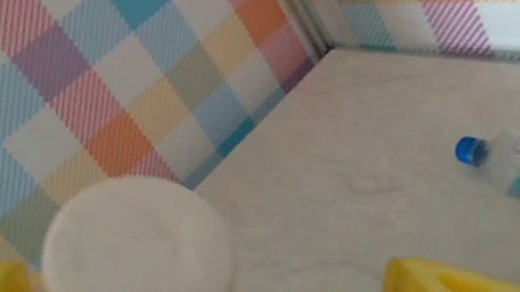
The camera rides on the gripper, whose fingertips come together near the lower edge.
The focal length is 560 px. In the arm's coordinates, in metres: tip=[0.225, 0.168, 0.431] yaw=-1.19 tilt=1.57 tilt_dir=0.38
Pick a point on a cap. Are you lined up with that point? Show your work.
Cap: at (140, 261)
Where the gripper would land, going straight down: (206, 288)
Offset right in the image ≈ -0.003 m
Offset up in the image ≈ -0.005 m (measured in the arm's xy plane; from this camera angle, the point appears above the landing spot)
Image right, in the arm's axes = (cos(yaw), sin(yaw)) = (cos(-1.19), sin(-1.19)) = (0.372, -0.928)
Image up, in the arm's axes = (-sin(yaw), cos(yaw)) = (0.928, 0.372)
Move = offset right · image right + offset up · image up = -0.003 · (0.372, -0.928) + (-0.005) · (0.928, 0.372) = (-0.006, 0.001) m
New position = tip + move = (0.225, 0.168) + (-0.006, 0.001) = (0.219, 0.169) m
Distance to move = √((-0.006)² + 0.001²) = 0.006 m
Lined up (within 0.02 m)? 0.006 < 0.02, so yes
